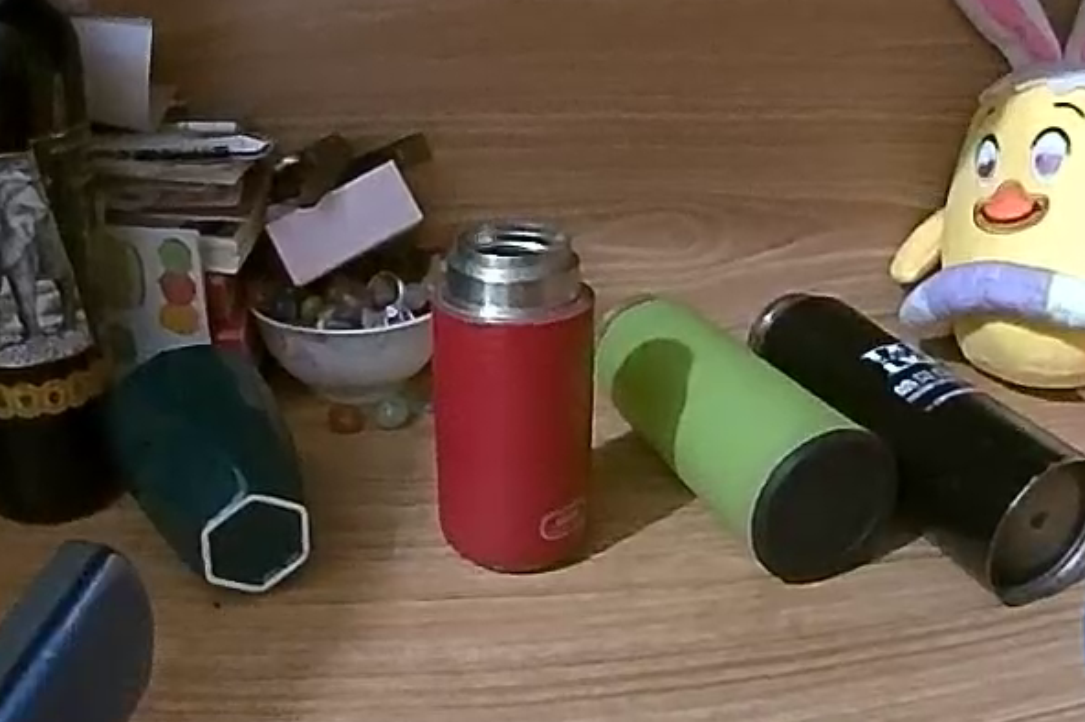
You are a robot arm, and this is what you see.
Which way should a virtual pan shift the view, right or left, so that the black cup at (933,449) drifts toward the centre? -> right
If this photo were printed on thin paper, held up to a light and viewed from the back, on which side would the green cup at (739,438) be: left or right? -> left
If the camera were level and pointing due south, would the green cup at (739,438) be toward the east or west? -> west
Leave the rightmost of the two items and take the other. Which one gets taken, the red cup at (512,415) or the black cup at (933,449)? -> the red cup
